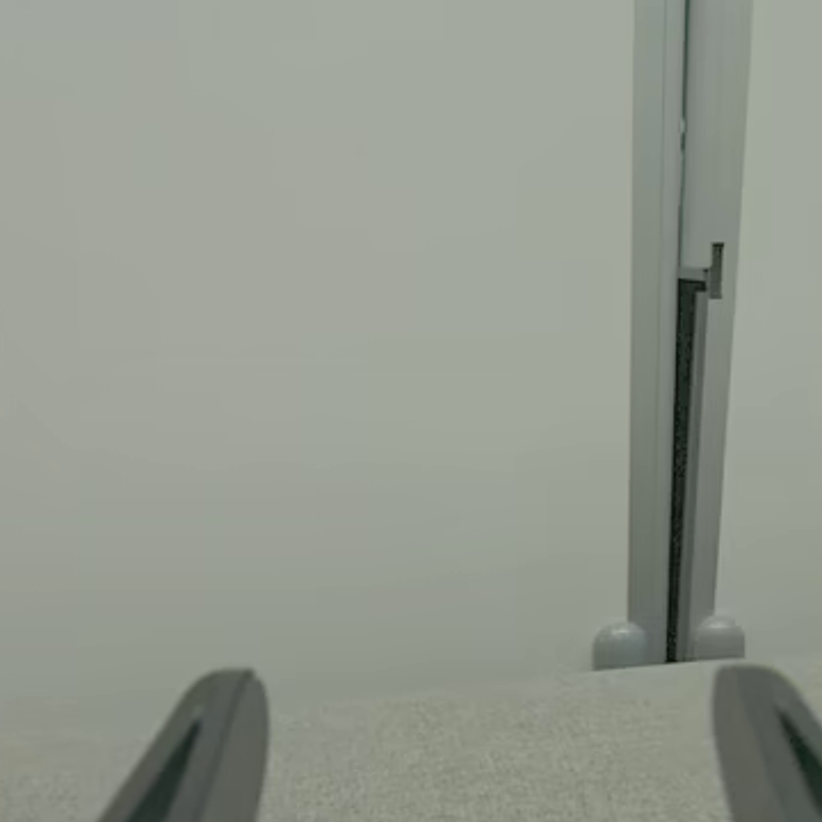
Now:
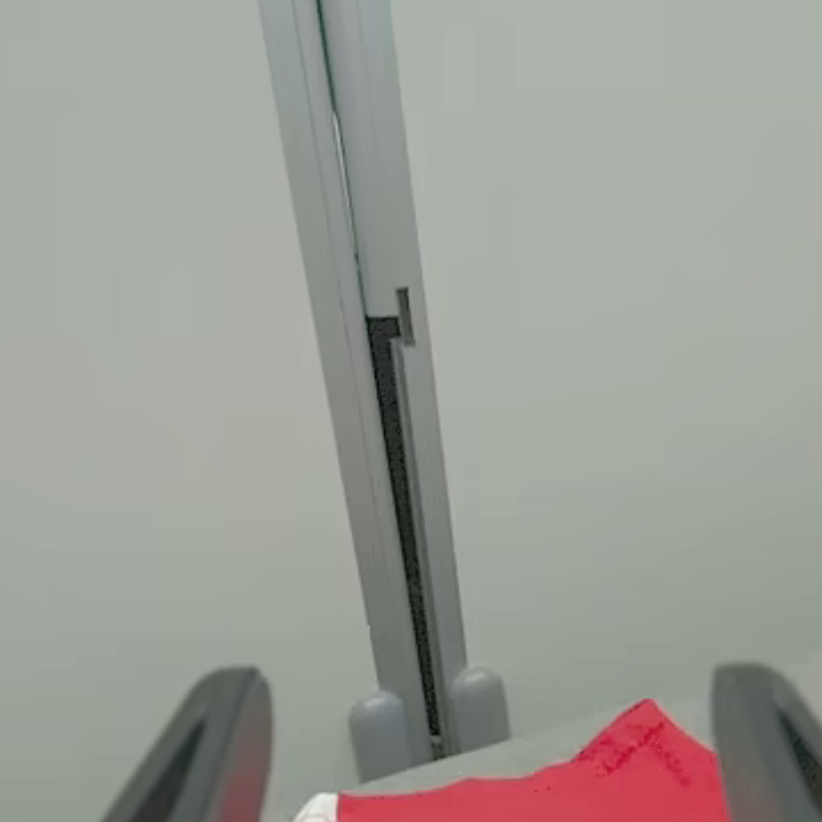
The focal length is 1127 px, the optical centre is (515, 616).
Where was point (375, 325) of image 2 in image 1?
[686, 283]
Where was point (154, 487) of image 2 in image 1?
[462, 396]
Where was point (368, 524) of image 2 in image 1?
[645, 461]
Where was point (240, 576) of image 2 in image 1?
[522, 490]
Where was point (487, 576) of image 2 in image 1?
[747, 530]
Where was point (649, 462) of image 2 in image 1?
out of view
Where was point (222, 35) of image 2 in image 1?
out of view
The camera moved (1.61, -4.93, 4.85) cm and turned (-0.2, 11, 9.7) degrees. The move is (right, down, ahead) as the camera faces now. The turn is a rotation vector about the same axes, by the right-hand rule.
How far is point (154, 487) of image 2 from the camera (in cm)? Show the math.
Match in image 1: (462, 396)
Lens distortion: small
Without the rotation = (462, 396) rotated by (0.2, -11, -9.7) degrees = (203, 416)
Parallax in y = 416 - 487 = -71 px
Pixels from centre = 416 - 616 = -200 px
Depth = (focal length * move down - pixels from centre * move ahead) / parallax = (1127 * (-4.93) - (-200) * 4.85) / (-71) = (-5556.11 - (-970)) / (-71) = -4586.11 / (-71) = 64.6 cm
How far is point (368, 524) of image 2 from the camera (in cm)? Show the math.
Match in image 1: (645, 461)
Lens distortion: small
Without the rotation = (645, 461) rotated by (0.2, -11, -9.7) degrees = (401, 456)
Parallax in y = 456 - 524 = -68 px
Pixels from centre = 456 - 616 = -160 px
Depth = (focal length * move down - pixels from centre * move ahead) / parallax = (1127 * (-4.93) - (-160) * 4.85) / (-68) = (-5556.11 - (-776)) / (-68) = -4780.11 / (-68) = 70.3 cm
